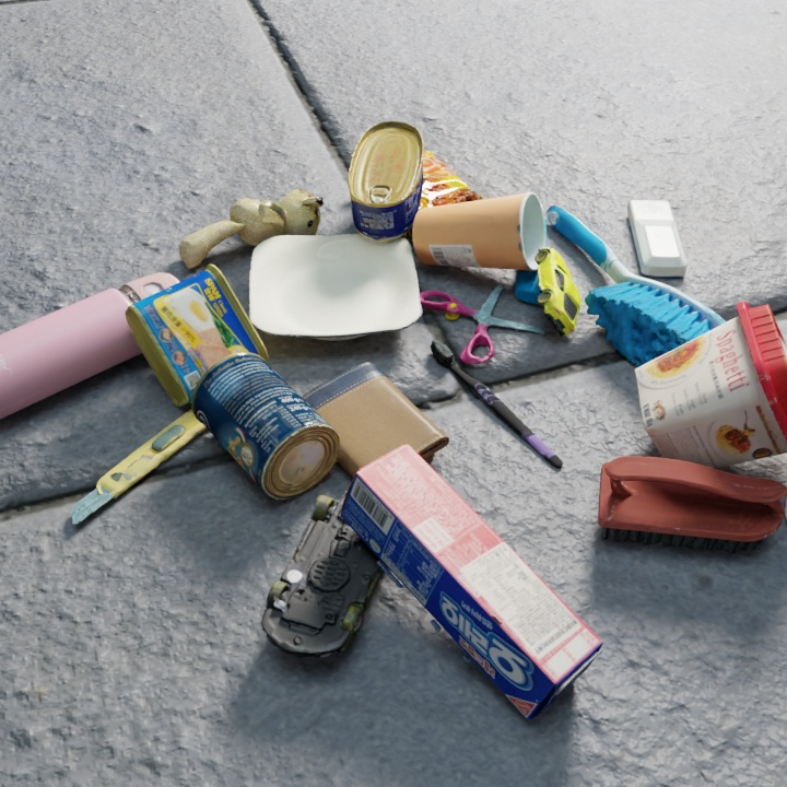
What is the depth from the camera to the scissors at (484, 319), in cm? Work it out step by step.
Opposite edges: (433, 290), (485, 363)
Real span across the line of sight: about 8.8 cm
Span in the image = sqrt((485 - 433)^2 + (363 - 290)^2) = 90 px
Focal length: about 1000 px
Depth = focal length * real span / span in the image = 1000 * 8.8 / 90 = 97.8 cm
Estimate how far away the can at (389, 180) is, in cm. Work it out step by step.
Opposite edges: (385, 121), (385, 240)
Real span across the line of sight: about 12.5 cm
Span in the image = 240 - 121 = 119 px
Depth = focal length * real span / span in the image = 1000 * 12.5 / 119 = 105.0 cm
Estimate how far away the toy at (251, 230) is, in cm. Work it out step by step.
Opposite edges: (179, 244), (323, 203)
Real span across the line of sight: about 15.5 cm
Span in the image = sqrt((323 - 179)^2 + (244 - 203)^2) = 150 px
Depth = focal length * real span / span in the image = 1000 * 15.5 / 150 = 103.3 cm
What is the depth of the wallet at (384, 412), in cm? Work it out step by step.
Opposite edges: (369, 362), (419, 454)
Real span across the line of sight: about 9.0 cm
Span in the image = sqrt((419 - 369)^2 + (454 - 362)^2) = 105 px
Depth = focal length * real span / span in the image = 1000 * 9.0 / 105 = 85.7 cm
